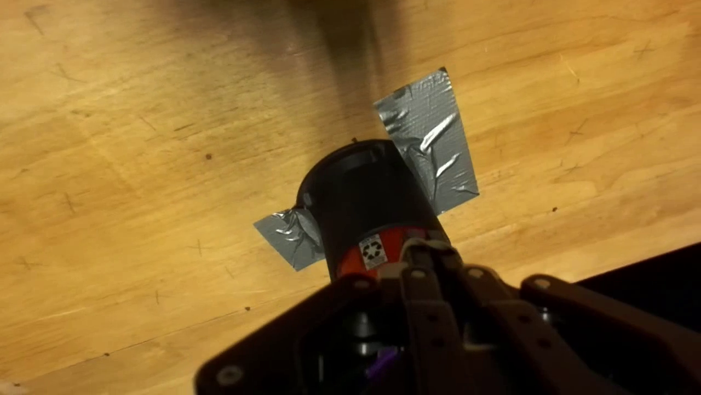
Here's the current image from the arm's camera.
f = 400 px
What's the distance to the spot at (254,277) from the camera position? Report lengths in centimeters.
34.2 centimeters
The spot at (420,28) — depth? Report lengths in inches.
8.9 inches
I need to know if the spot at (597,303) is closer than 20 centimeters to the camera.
Yes
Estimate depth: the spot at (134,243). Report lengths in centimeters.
28.7 centimeters
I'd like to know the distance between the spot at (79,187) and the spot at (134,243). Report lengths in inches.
2.2 inches
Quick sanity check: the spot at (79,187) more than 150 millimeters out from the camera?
Yes
